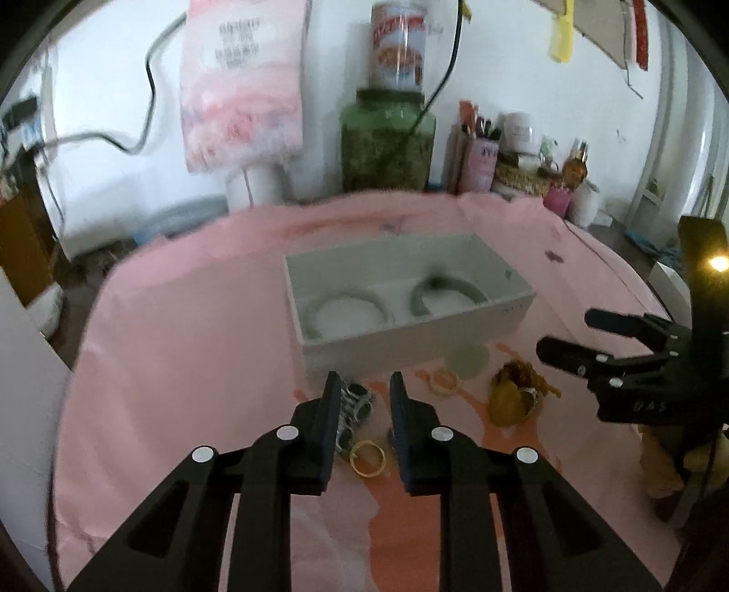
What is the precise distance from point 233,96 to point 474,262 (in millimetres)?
296

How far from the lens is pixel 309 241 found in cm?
27.9

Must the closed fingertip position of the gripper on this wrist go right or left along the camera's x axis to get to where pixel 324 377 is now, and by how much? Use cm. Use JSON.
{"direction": "left", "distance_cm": 2.6}

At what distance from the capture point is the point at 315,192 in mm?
393

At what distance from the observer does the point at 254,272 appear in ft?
0.840

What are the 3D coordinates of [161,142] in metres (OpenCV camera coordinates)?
(-0.286, -0.233, 0.260)

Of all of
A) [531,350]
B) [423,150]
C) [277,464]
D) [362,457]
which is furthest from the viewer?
[423,150]

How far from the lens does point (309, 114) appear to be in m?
0.305

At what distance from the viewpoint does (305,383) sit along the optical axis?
0.179 m

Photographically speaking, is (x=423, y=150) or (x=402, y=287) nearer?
(x=402, y=287)

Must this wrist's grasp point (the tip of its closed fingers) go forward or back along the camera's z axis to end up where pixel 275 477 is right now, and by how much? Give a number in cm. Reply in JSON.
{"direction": "back", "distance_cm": 7.2}

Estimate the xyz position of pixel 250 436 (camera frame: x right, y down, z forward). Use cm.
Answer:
(-7.1, 7.8, 14.9)

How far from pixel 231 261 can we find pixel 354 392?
0.193 meters

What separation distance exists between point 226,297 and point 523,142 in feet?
1.517

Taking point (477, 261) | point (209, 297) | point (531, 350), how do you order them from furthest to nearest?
1. point (477, 261)
2. point (209, 297)
3. point (531, 350)

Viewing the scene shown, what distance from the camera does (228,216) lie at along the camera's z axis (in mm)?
272

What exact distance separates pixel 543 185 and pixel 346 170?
307 millimetres

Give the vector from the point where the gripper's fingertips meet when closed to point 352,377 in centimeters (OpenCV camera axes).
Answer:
(-0.9, 1.0, 5.1)

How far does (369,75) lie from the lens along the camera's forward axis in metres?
0.239

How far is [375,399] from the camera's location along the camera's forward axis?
0.576 feet

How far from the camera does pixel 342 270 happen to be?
0.235m

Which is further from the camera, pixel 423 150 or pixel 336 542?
pixel 423 150

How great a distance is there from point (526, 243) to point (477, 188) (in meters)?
0.114

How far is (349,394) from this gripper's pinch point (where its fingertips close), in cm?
4.4

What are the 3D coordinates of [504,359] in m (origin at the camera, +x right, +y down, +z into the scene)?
(0.110, 0.040, 0.201)

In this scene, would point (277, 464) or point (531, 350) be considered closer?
point (277, 464)

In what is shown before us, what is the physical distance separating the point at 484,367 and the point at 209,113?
0.340 m
